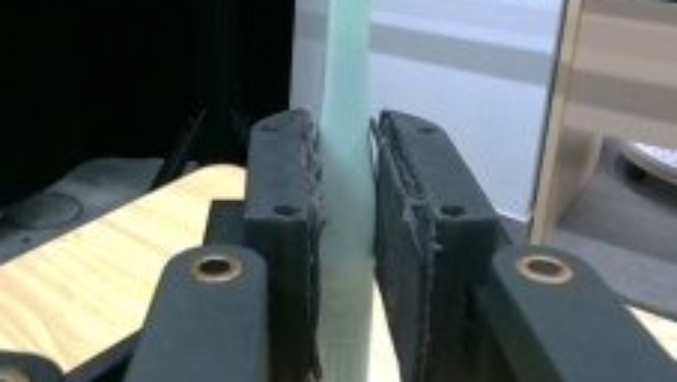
Question: is the pale green toothbrush at (344,49) closer than 0.07 m to the camera
Answer: Nope.

Question: What's the range from the camera to point (380,13)? [meters]
Answer: It's roughly 1.63 m from the lens.

Question: Work out which of point (189,73) and point (511,22) is closer to the camera.
Answer: Going with point (511,22).

Question: From the viewpoint of this shot, is point (559,159) under 0.69 m away?
Answer: Nope.

Question: Distance of point (189,73) relative to the pale green toothbrush at (344,49)? [meters]
Answer: About 1.68 m.

Question: For point (508,141) and point (347,183), how much farther from the camera is the first? [meters]
Answer: Point (508,141) sits 1.49 m further back.

Question: Give me the range from the camera to point (666,61). [meters]
Answer: Point (666,61) sits about 1.37 m away.

